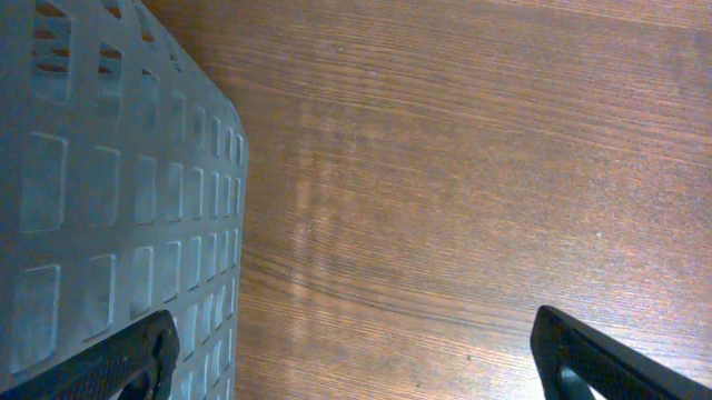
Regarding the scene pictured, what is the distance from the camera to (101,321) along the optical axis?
11.8cm

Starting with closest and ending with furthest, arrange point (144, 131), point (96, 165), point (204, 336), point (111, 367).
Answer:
1. point (111, 367)
2. point (96, 165)
3. point (144, 131)
4. point (204, 336)

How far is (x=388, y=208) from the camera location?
0.304m

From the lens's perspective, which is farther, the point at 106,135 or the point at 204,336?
the point at 204,336

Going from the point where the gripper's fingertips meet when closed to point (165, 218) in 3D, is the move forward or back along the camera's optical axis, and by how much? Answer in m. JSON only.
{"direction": "forward", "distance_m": 0.064}

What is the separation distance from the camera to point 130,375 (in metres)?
0.078

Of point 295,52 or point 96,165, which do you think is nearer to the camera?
point 96,165

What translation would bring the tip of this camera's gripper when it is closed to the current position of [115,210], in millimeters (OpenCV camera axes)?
(-82, -30, 28)

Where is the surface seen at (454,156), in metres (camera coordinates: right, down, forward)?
(0.080, -0.037, 0.300)

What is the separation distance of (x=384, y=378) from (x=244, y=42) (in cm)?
31.5

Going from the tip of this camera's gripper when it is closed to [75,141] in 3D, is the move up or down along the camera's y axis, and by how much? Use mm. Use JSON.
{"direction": "up", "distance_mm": 51}

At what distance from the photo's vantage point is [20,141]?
87 millimetres

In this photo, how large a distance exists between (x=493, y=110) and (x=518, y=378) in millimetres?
220

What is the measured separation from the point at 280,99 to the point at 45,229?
0.241 metres

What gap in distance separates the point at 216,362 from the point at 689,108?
1.335 ft

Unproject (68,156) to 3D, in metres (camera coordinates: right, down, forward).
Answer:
(-0.082, -0.013, 0.101)

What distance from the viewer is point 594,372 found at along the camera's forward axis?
0.231 feet

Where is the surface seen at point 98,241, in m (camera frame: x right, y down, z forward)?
(-0.083, 0.013, 0.114)

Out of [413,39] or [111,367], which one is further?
[413,39]

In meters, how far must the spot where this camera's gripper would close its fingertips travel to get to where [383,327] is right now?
0.219

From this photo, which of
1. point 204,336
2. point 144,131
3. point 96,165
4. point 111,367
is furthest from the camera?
point 204,336

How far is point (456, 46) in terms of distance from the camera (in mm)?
303

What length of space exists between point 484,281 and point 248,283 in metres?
0.199

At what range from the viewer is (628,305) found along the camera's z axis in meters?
0.284

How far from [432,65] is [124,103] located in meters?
0.243

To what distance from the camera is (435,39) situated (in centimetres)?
30.4

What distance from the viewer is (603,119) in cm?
29.0
